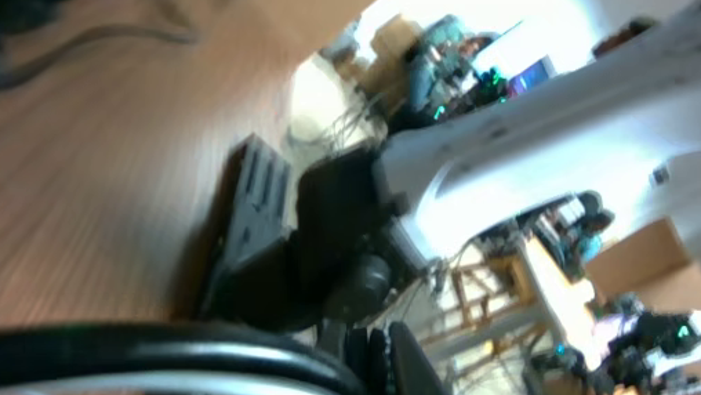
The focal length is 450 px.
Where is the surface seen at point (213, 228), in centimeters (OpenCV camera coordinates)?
(-11.6, 2.6, 38.5)

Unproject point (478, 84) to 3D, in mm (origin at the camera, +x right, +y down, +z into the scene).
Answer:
(690, -609, 2382)

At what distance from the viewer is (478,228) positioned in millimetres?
256

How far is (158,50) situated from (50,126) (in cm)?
17.3

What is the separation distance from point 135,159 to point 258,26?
0.423 m

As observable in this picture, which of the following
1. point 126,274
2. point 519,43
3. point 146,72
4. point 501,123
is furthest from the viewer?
point 519,43

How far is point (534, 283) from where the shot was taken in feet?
4.764

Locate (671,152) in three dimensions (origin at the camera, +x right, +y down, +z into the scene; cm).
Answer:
(17.0, -2.4, 22.8)

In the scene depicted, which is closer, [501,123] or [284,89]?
[501,123]

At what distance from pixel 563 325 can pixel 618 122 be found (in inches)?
51.30

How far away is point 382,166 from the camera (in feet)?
0.838

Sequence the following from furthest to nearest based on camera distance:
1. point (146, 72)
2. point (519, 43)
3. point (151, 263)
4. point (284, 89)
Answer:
point (519, 43), point (284, 89), point (146, 72), point (151, 263)

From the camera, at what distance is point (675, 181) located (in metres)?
4.411

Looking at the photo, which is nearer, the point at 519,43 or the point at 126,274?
the point at 126,274

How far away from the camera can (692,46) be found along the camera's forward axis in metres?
0.213

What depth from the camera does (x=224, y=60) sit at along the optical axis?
1.813ft

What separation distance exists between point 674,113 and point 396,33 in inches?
131.32

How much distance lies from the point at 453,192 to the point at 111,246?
222mm

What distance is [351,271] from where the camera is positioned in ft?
0.830

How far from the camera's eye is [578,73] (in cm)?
23.4

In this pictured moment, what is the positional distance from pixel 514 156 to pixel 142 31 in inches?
15.21

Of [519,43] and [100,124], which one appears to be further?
[519,43]

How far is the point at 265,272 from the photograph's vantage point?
294mm
